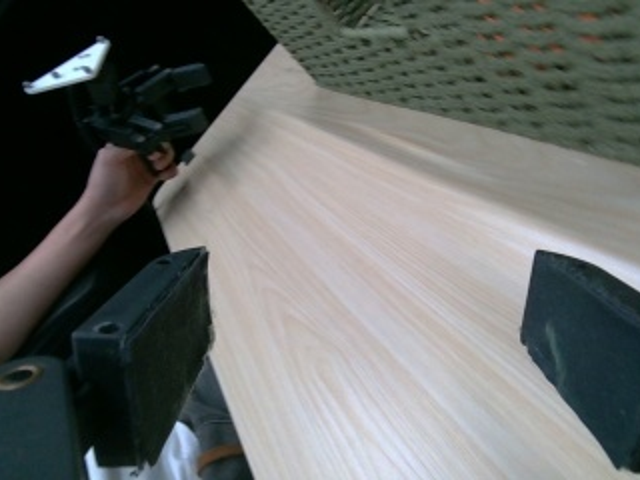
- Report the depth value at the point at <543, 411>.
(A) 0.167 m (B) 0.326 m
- (A)
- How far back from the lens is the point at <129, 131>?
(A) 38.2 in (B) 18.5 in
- (B)
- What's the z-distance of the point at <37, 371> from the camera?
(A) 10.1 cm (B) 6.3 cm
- (B)
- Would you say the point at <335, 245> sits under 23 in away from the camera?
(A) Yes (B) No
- (A)
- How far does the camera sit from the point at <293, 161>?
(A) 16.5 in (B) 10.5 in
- (A)
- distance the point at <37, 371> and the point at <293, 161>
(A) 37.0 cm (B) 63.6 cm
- (A)
